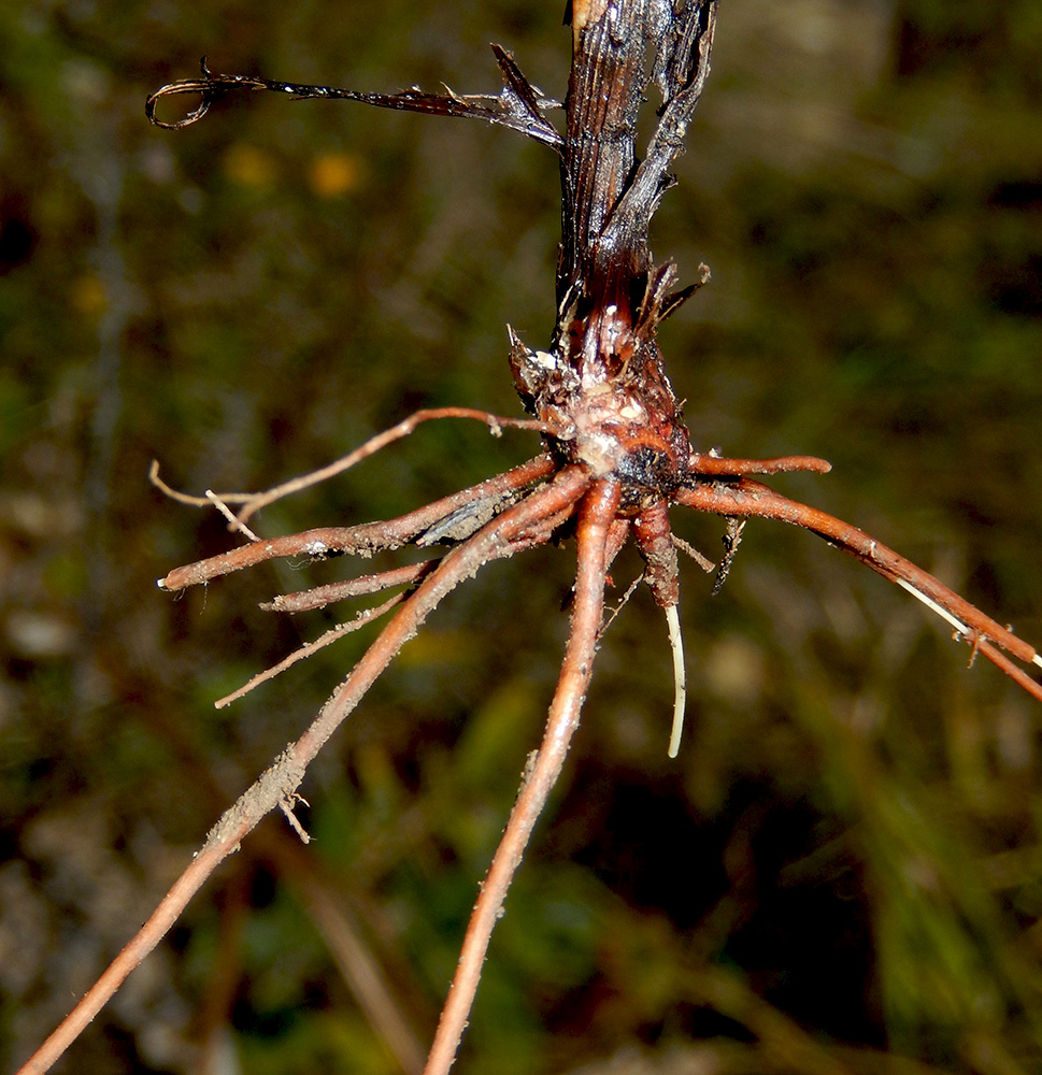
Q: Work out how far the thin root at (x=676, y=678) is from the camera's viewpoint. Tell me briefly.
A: The thin root at (x=676, y=678) has a depth from the camera of 0.126 metres.
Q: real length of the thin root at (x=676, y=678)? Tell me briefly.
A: The maximum extent of the thin root at (x=676, y=678) is roughly 0.017 metres.
